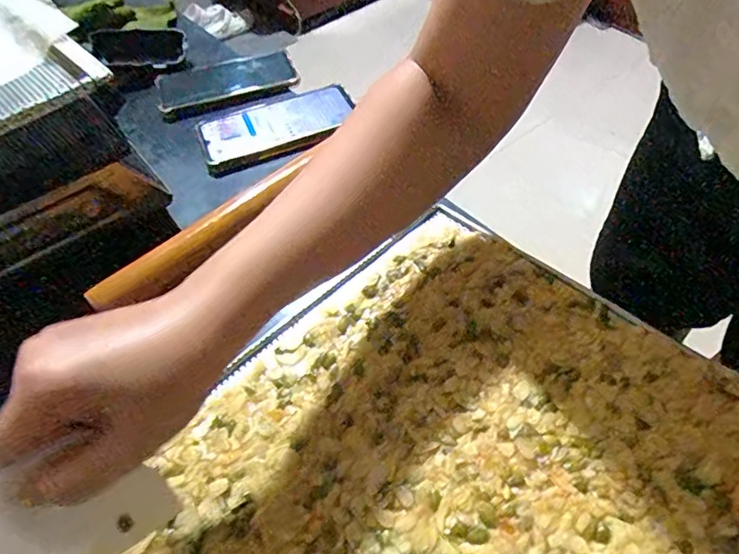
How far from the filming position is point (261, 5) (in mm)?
2513

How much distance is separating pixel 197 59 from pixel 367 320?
1.493 feet

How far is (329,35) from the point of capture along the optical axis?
2.273 metres

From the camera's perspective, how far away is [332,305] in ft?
1.335

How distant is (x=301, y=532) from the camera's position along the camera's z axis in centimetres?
30.9

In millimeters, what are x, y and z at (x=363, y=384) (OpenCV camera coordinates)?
(-4, 74, 363)

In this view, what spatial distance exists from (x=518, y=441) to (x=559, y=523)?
5.0 centimetres

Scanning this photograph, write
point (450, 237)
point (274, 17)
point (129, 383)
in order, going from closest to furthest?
point (129, 383), point (450, 237), point (274, 17)

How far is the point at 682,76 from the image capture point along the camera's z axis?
0.265 m

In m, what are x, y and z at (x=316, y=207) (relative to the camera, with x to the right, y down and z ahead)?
(-0.030, -0.040, 0.304)

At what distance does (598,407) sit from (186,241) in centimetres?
33.2

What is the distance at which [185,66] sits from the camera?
0.656 m

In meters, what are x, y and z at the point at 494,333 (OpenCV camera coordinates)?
(0.091, 0.041, 0.378)

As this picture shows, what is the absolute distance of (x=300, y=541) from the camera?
306 millimetres

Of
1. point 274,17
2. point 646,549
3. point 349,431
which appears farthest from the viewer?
point 274,17

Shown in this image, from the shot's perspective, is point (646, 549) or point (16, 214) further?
point (16, 214)

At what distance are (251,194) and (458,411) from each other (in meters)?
0.253

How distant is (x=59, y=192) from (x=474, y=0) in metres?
0.332

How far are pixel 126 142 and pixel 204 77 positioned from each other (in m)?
0.145

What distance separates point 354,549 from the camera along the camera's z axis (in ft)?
0.986

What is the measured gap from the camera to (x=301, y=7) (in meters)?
2.233

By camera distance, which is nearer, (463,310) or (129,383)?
(129,383)

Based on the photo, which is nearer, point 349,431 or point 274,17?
point 349,431
